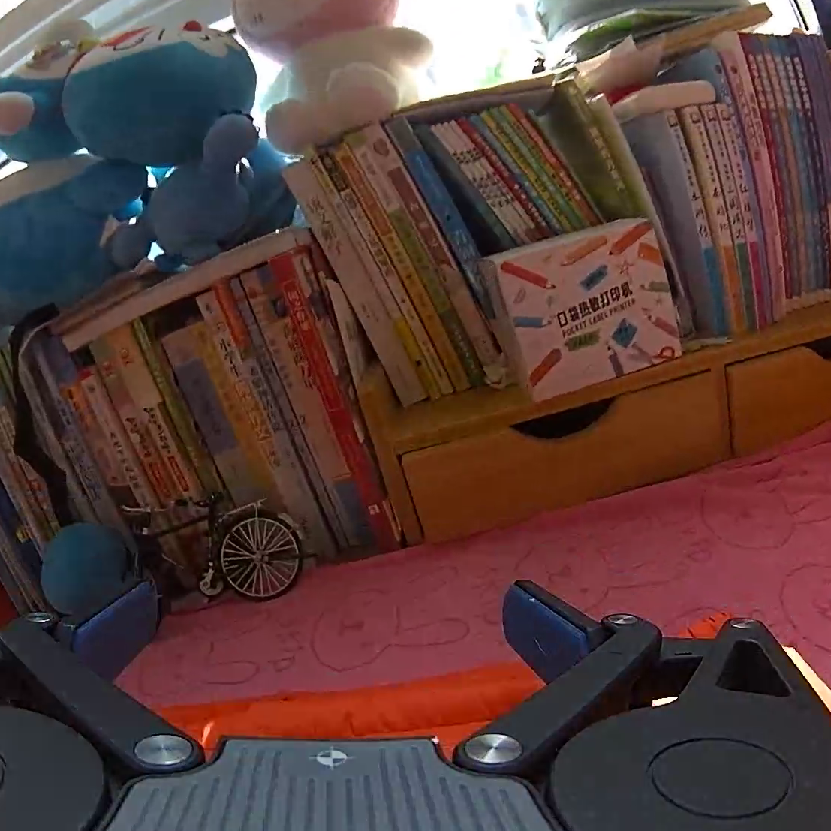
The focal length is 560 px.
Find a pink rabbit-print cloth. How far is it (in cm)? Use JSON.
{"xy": [804, 536], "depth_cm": 24.0}
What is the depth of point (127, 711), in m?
0.064
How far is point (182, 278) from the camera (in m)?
0.365
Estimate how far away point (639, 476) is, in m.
0.343
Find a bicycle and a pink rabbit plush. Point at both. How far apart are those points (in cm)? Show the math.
Bicycle: pixel (253, 546), depth ≈ 41.8 cm
Pink rabbit plush: pixel (316, 1), depth ≈ 32.9 cm
Offset across the image ≈ 42.0 cm
Depth offset = 41.8 - 32.9 = 8.9 cm
Total distance = √(offset across the image² + depth offset²) = √(42.0² + 8.9²) = 42.9 cm
